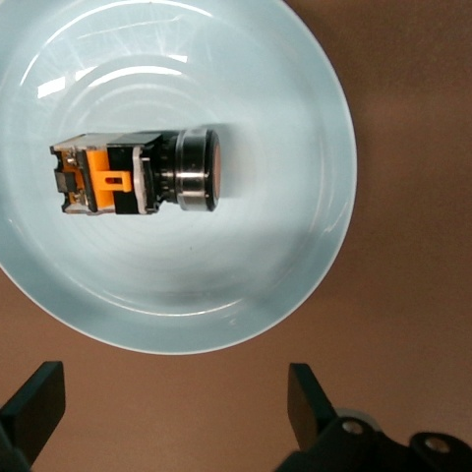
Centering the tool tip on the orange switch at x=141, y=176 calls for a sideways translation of 1.3 cm left.
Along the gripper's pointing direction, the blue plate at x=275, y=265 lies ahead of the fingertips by 3.4 cm.
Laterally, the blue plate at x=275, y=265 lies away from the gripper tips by 4.9 cm right.
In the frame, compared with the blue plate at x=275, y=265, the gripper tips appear lower.
